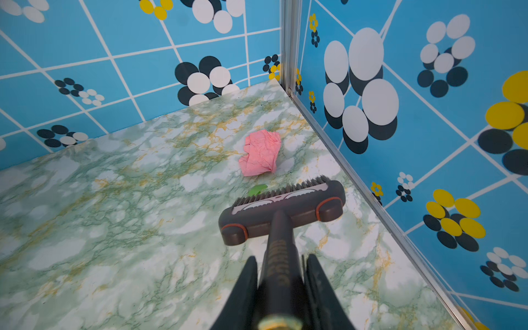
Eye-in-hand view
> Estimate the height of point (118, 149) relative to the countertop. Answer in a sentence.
Measured up from the countertop, point (118, 149) is at 0 centimetres.
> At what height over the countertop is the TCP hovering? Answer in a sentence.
The fingertips are 25 centimetres off the countertop.
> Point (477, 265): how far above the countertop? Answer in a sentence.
Point (477, 265) is 4 centimetres above the countertop.
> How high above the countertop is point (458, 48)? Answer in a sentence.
Point (458, 48) is 24 centimetres above the countertop.
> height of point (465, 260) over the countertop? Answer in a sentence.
Relative to the countertop, the height of point (465, 260) is 3 centimetres.
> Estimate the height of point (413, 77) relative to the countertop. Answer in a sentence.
Measured up from the countertop, point (413, 77) is at 19 centimetres.
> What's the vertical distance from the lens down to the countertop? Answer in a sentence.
The lens's height over the countertop is 36 centimetres.
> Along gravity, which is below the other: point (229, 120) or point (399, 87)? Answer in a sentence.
The one that's lower is point (229, 120).
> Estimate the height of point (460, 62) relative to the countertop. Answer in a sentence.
Measured up from the countertop, point (460, 62) is at 23 centimetres.
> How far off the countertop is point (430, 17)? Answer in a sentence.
Relative to the countertop, the height of point (430, 17) is 25 centimetres.
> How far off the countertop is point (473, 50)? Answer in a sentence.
Measured up from the countertop, point (473, 50) is at 25 centimetres.
